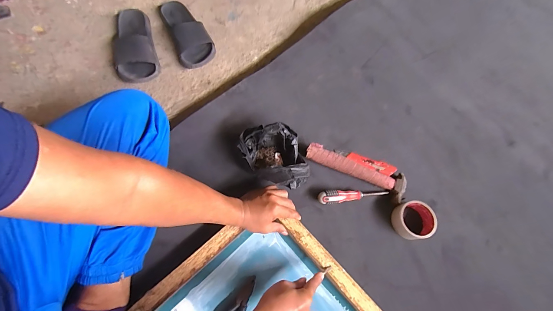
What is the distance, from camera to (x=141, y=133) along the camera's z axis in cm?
50.8

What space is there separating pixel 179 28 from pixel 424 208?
2.735 ft

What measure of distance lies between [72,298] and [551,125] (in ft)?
4.04

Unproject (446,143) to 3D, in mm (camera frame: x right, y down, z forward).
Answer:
(471, -34, 713)

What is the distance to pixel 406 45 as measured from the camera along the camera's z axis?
0.81m

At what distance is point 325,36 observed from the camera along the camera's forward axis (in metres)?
0.80

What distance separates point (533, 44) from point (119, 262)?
51.92 inches

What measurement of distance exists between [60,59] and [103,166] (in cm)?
66.2

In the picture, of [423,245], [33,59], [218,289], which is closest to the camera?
[218,289]

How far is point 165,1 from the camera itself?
0.85m

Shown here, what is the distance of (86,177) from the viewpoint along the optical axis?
0.923 feet

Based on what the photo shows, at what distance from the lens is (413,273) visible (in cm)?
58.6

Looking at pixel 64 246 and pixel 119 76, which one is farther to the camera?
pixel 119 76

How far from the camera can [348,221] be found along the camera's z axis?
632 millimetres

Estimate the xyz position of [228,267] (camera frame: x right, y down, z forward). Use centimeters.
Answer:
(-10.4, 24.7, 56.6)

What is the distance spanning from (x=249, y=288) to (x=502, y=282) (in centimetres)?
57.1

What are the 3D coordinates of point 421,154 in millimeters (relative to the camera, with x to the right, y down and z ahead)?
(394, -2, 699)

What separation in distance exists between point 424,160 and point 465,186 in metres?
0.12

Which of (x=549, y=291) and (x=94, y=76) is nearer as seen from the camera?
(x=549, y=291)

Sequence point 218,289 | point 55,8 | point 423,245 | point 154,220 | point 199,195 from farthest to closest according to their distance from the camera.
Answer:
1. point 55,8
2. point 423,245
3. point 218,289
4. point 199,195
5. point 154,220

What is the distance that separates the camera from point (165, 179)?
0.37 metres

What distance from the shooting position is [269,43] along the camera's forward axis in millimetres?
858

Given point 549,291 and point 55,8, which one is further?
point 55,8
